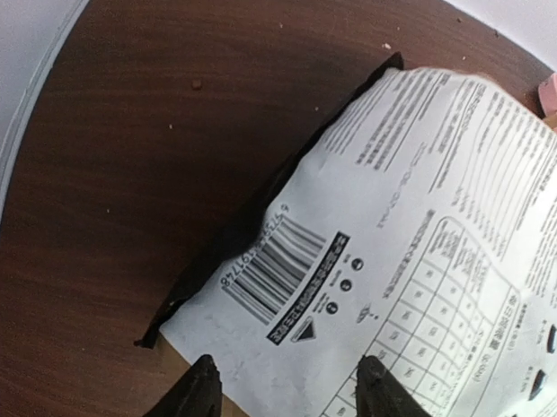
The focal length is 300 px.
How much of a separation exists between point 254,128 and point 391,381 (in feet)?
0.725

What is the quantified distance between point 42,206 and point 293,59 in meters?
0.269

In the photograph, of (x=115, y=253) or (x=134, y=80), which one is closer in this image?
(x=115, y=253)

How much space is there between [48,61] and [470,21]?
604 mm

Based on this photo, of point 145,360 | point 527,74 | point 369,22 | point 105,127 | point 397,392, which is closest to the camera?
point 397,392

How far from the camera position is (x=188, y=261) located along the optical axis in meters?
0.218

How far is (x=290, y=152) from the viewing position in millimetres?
253

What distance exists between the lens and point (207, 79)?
25.5cm

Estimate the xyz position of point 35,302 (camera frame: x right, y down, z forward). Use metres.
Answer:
(-0.200, 0.076, 0.185)

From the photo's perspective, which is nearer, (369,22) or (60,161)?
(60,161)

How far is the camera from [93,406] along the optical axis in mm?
176

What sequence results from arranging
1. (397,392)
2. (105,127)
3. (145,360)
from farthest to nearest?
(105,127) → (145,360) → (397,392)

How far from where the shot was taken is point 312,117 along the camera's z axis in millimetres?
264

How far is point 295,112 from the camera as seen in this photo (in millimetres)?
263

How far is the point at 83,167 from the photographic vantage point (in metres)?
0.218

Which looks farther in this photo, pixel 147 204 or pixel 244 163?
pixel 244 163

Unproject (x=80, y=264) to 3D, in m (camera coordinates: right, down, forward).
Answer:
(-0.156, 0.043, 0.201)

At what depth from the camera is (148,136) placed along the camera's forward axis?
0.233 metres

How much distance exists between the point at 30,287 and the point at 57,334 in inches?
1.80

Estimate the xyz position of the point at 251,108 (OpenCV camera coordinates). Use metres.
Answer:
(-0.023, -0.088, 0.256)

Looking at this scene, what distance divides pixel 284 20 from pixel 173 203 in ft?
0.751

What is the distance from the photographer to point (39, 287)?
0.189 m

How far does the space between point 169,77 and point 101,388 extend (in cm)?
27.3
